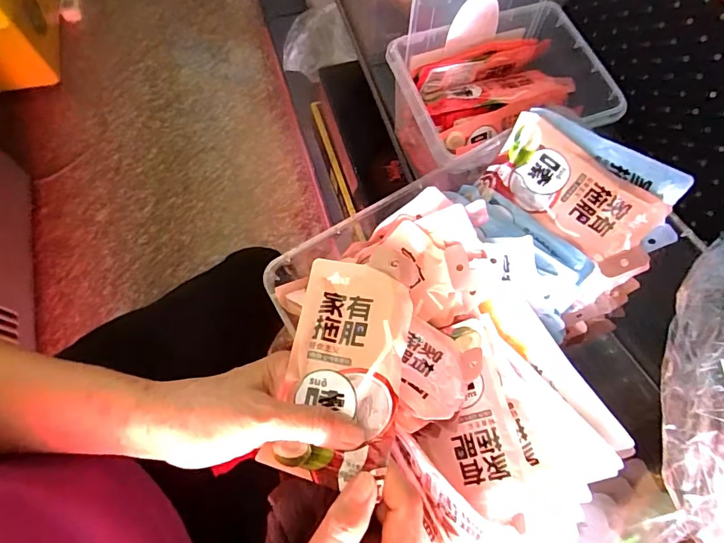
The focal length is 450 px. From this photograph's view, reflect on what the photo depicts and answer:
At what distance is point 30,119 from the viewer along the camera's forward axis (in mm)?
1158

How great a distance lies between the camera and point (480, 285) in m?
0.35

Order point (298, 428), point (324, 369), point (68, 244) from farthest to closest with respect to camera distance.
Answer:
point (68, 244), point (324, 369), point (298, 428)

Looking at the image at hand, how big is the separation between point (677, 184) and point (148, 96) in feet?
4.10

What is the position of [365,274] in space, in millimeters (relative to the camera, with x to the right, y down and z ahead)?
(2, 2, 297)

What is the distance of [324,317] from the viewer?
0.941ft

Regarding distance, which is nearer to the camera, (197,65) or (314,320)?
(314,320)

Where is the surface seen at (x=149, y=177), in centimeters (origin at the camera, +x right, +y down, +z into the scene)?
(-53.6, -23.8, 112.5)

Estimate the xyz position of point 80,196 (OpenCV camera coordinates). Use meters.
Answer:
(-0.690, -0.183, 1.093)

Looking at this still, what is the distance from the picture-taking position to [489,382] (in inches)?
13.42

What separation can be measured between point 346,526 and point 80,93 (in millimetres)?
1387

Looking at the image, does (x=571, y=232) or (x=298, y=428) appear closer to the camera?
(x=298, y=428)

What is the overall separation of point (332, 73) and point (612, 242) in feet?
2.20

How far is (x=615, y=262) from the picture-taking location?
0.38 m

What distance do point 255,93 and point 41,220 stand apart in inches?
24.61

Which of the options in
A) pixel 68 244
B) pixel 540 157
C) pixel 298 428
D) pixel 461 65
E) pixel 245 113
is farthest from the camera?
pixel 245 113

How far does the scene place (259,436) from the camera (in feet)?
0.80

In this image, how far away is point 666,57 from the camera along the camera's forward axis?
0.52m

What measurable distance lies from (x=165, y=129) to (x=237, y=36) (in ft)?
1.20

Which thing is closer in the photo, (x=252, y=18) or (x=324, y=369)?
(x=324, y=369)

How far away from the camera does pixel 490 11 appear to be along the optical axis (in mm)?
453

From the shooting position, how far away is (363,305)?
0.29 m

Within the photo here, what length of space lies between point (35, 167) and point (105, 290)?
14.99 inches
